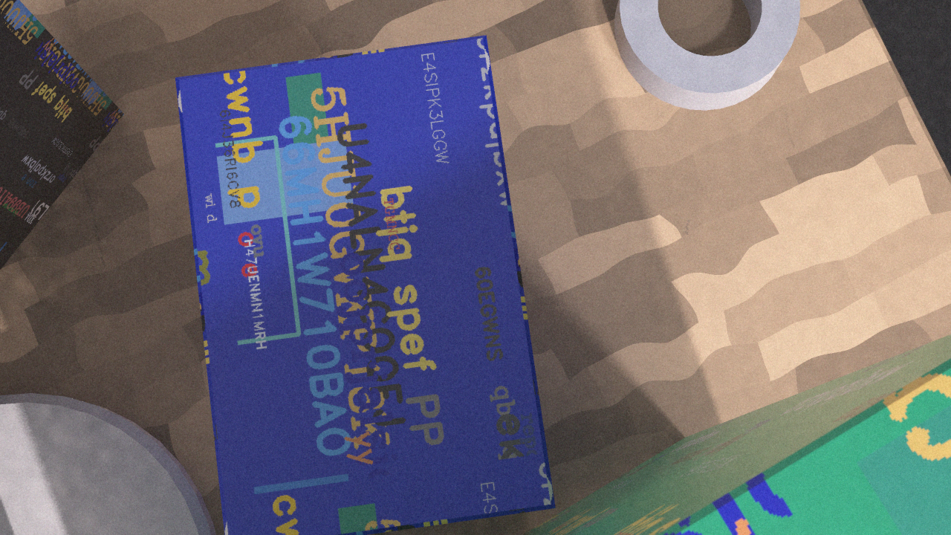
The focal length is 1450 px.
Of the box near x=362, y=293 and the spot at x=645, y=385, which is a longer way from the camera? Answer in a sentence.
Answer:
The spot at x=645, y=385 is more distant.
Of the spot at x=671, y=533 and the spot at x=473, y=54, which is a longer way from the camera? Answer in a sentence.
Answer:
The spot at x=473, y=54 is more distant.
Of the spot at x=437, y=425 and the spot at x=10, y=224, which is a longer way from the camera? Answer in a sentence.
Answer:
The spot at x=10, y=224 is more distant.
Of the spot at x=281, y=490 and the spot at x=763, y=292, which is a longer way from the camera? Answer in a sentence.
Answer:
The spot at x=763, y=292 is more distant.
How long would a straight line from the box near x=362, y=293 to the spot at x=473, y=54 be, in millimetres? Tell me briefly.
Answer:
About 51 millimetres, straight-line.
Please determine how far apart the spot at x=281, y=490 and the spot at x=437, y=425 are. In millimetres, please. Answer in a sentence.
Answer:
They're about 31 millimetres apart.
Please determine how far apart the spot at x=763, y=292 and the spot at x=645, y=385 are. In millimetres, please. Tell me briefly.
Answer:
Best guess: 47 millimetres.
